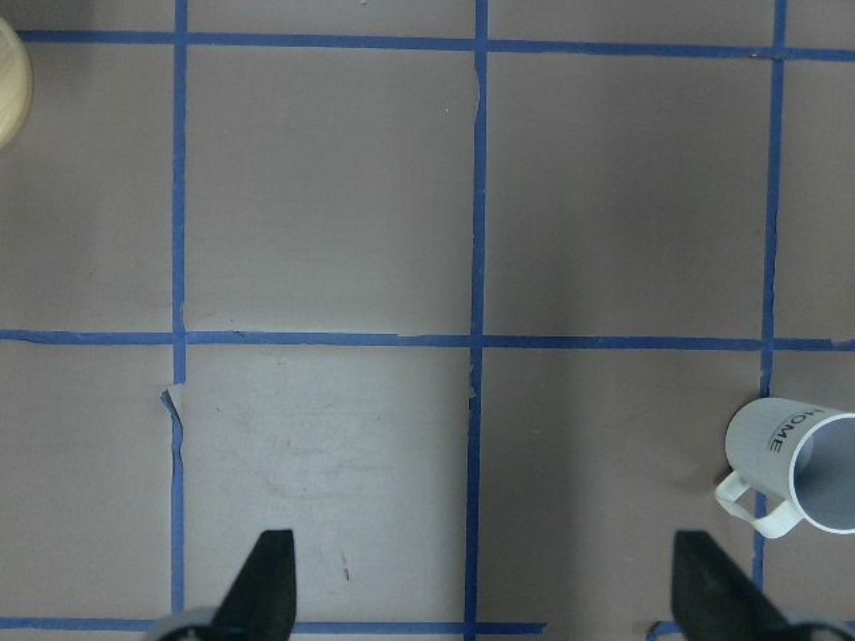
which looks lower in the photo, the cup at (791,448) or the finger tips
the finger tips

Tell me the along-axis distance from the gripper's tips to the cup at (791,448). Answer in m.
0.258 meters

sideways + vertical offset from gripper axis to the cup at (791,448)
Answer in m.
0.231 meters right / 0.057 meters down

